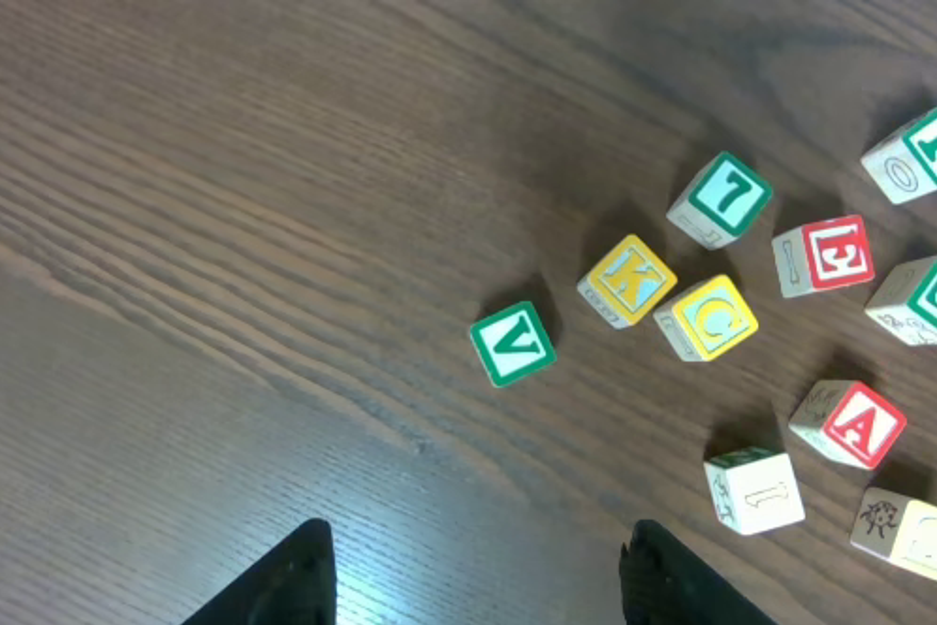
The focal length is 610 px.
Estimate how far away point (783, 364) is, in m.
0.300
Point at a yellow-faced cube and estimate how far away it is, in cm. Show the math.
Pixel: (627, 283)
Opposite edges: (599, 311), (654, 256)
Span in pixels = √((654 - 599)² + (311 - 256)²) = 78 px
Actual span ≈ 3.4 cm
Depth = focal length · actual span / span in pixels = 610 · 3.4 / 78 = 26.6 cm
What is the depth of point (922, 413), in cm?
29.9
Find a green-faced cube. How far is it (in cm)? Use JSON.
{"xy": [928, 302], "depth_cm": 27.1}
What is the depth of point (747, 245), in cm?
30.3
